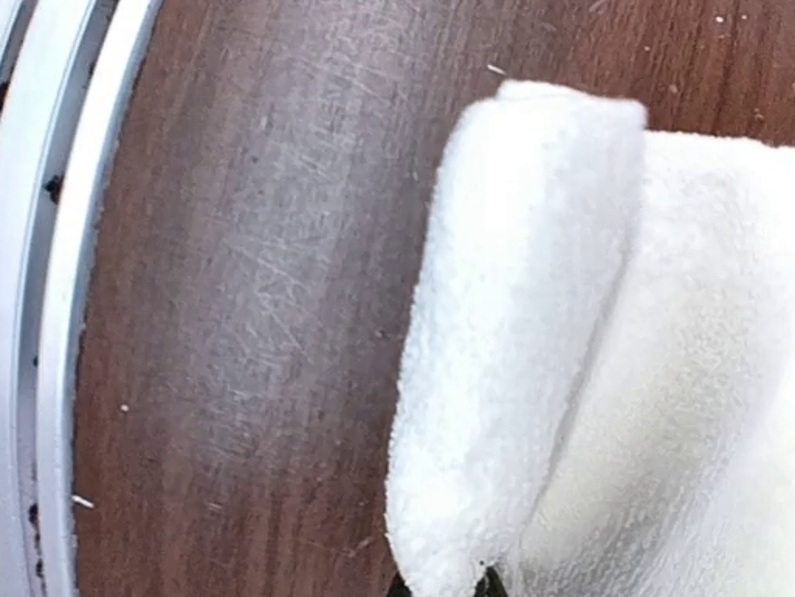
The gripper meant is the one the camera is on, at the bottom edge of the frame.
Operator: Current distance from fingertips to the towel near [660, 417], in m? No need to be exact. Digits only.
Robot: 0.05
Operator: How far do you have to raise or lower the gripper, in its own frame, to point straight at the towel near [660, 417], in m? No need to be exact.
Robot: 0.03 up
